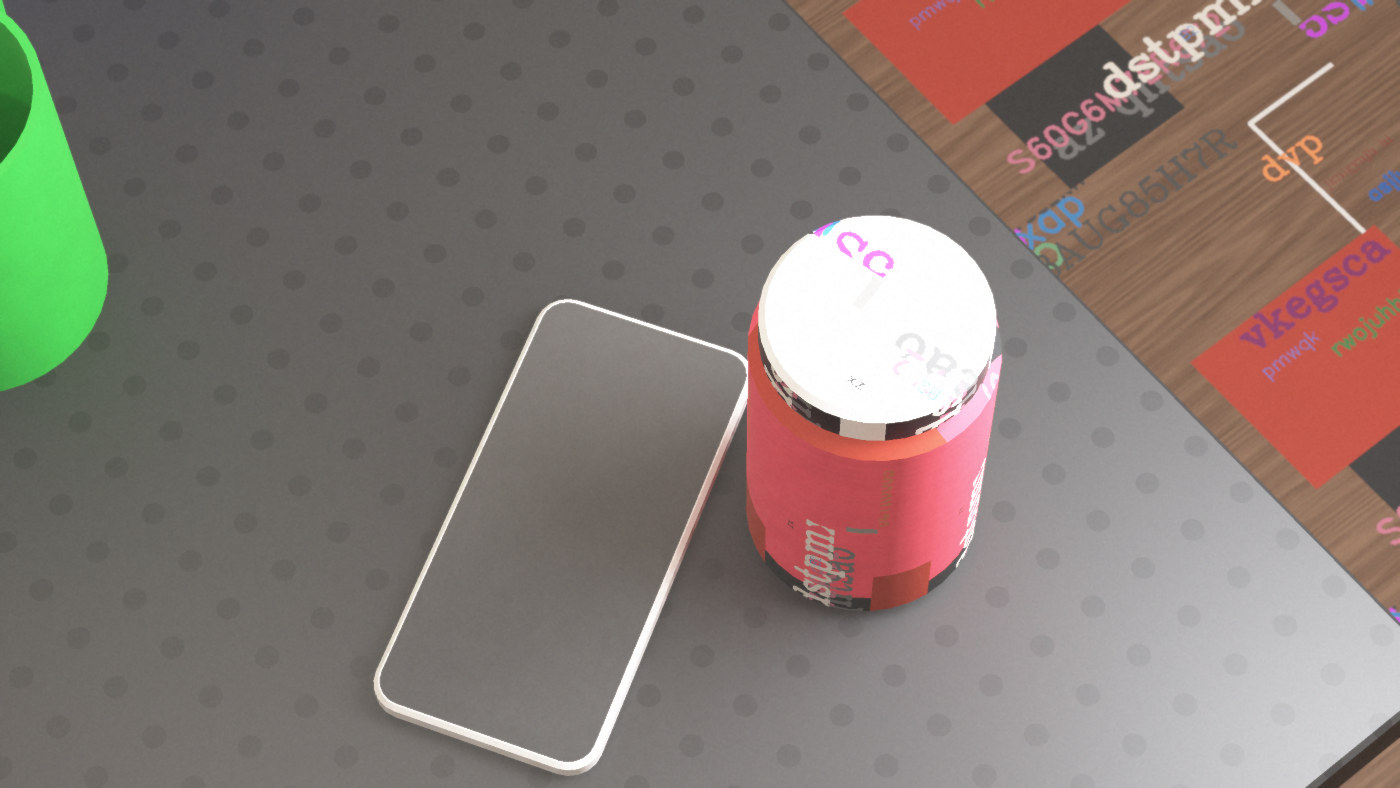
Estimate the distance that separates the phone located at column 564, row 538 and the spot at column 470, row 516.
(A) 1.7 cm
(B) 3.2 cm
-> B
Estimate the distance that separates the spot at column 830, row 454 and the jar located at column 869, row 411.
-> 2.4 cm
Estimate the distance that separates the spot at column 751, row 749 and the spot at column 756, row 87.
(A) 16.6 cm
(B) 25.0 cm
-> B
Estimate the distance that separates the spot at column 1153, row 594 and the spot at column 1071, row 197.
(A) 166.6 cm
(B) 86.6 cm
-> B
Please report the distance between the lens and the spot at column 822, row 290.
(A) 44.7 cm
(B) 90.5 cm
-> B
